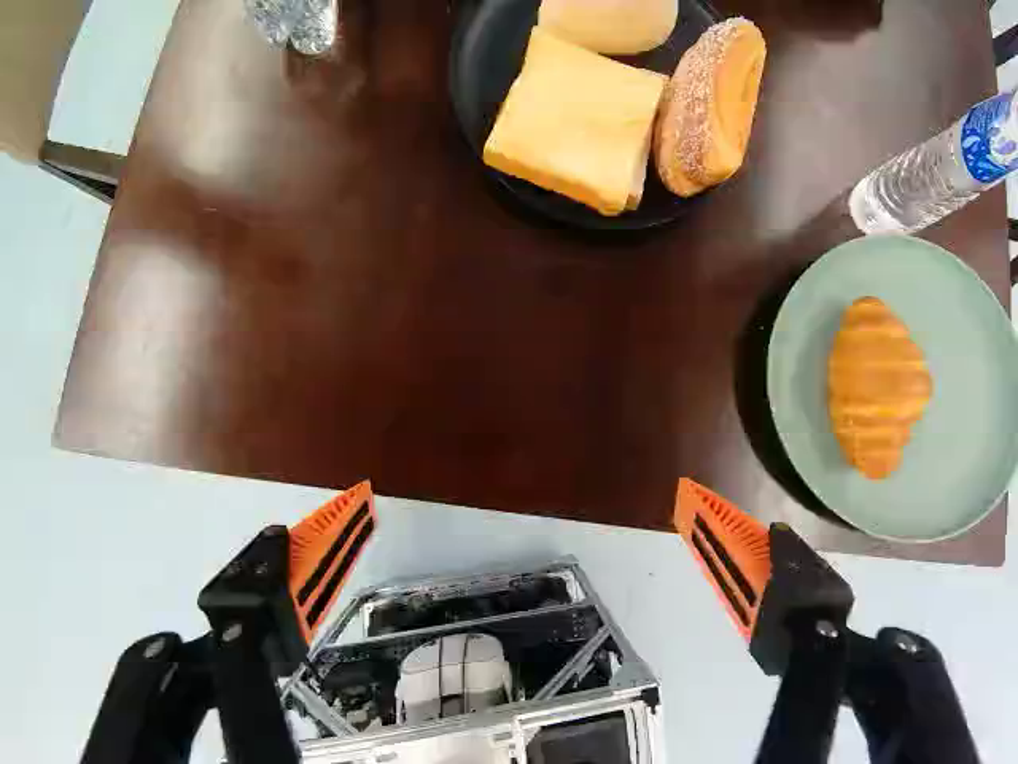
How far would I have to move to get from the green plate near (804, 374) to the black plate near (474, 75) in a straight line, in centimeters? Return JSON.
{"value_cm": 36.2}
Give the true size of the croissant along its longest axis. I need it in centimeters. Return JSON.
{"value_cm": 11.1}
